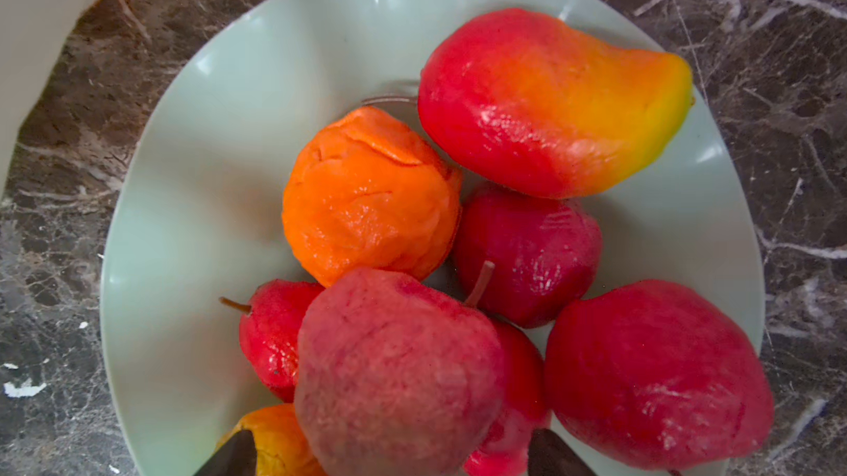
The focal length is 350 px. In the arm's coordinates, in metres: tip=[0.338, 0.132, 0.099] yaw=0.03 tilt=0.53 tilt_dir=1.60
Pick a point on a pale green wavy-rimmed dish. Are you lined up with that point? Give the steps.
Pale green wavy-rimmed dish: at (197, 196)
Spot straight below the gripper: (392, 445)
Error right in the image: about -0.075 m
Error up in the image: about 0.071 m
Image right, in the arm's axes = (cos(yaw), sin(yaw)) = (cos(0.03), sin(0.03)) = (1.000, 0.030)
Image up, in the arm's axes = (-sin(yaw), cos(yaw)) = (-0.030, 1.000)
Move = error right * image right + error up * image up = -0.075 * (1.000, 0.030) + 0.071 * (-0.030, 1.000) = (-0.077, 0.069) m
New position = tip + move = (0.338, 0.132) + (-0.077, 0.069) = (0.261, 0.201) m
Distance to move = sqrt((-0.077)^2 + 0.069^2) = 0.103 m
Lined up (within 0.02 m)? 0.103 >= 0.02, so no
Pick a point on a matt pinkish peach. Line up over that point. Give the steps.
Matt pinkish peach: at (393, 379)
Spot straight below the gripper: (392, 445)
Error right in the image: about 0.001 m
Error up in the image: about 0.020 m
Image right, in the arm's axes = (cos(yaw), sin(yaw)) = (cos(0.03), sin(0.03)) = (1.000, 0.030)
Image up, in the arm's axes = (-sin(yaw), cos(yaw)) = (-0.030, 1.000)
Move = error right * image right + error up * image up = 0.001 * (1.000, 0.030) + 0.020 * (-0.030, 1.000) = (0.000, 0.020) m
New position = tip + move = (0.338, 0.132) + (0.000, 0.020) = (0.338, 0.152) m
Distance to move = sqrt(0.000^2 + 0.020^2) = 0.02000 m
Already lined up (within 0.02 m)? 0.02000 >= 0.02, so no
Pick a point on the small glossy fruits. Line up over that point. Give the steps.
Small glossy fruits: at (365, 196)
Spot straight below the gripper: (392, 445)
Error right in the image: about -0.009 m
Error up in the image: about 0.068 m
Image right, in the arm's axes = (cos(yaw), sin(yaw)) = (cos(0.03), sin(0.03)) = (1.000, 0.030)
Image up, in the arm's axes = (-sin(yaw), cos(yaw)) = (-0.030, 1.000)
Move = error right * image right + error up * image up = -0.009 * (1.000, 0.030) + 0.068 * (-0.030, 1.000) = (-0.011, 0.068) m
New position = tip + move = (0.338, 0.132) + (-0.011, 0.068) = (0.327, 0.200) m
Distance to move = sqrt((-0.011)^2 + 0.068^2) = 0.069 m
Already lined up (within 0.02 m)? 0.069 >= 0.02, so no
